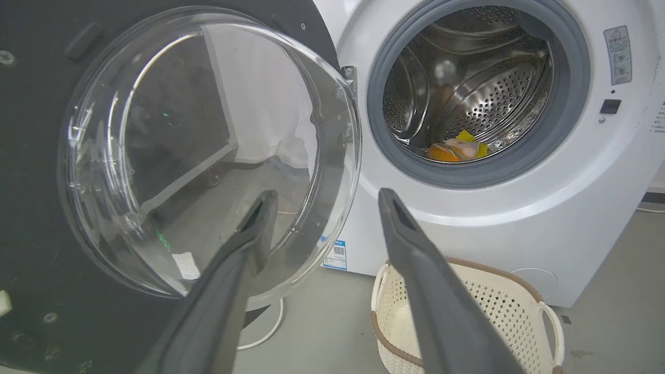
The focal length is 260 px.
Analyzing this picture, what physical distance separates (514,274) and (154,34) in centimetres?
72.4

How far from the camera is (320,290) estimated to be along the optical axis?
2.273 feet

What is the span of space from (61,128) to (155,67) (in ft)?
0.254

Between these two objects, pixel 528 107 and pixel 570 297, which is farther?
pixel 528 107

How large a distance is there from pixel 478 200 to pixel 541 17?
1.043ft

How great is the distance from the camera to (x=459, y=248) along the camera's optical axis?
21.90 inches

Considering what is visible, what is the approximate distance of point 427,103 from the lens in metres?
0.804

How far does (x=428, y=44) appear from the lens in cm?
70.8

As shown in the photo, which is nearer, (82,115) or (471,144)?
(82,115)

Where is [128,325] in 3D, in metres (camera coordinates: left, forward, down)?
(0.184, 0.221, 0.131)

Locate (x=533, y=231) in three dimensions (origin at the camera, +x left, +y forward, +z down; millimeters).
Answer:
(-398, 486, 101)

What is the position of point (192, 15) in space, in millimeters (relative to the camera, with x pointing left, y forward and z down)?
(117, 208, -140)

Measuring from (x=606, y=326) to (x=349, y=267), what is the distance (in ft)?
1.998

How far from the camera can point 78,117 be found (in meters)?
0.166

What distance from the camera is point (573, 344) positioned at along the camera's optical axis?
1.695ft

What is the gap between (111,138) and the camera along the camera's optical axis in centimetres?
18.2

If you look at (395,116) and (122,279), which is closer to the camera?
(122,279)

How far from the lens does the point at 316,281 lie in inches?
28.31

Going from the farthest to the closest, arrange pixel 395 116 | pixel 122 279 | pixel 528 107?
pixel 395 116, pixel 528 107, pixel 122 279

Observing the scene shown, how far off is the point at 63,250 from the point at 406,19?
0.492m

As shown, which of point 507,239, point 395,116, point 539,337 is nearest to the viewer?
point 539,337

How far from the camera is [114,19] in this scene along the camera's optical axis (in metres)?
0.167

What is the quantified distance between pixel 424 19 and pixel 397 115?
0.460 m
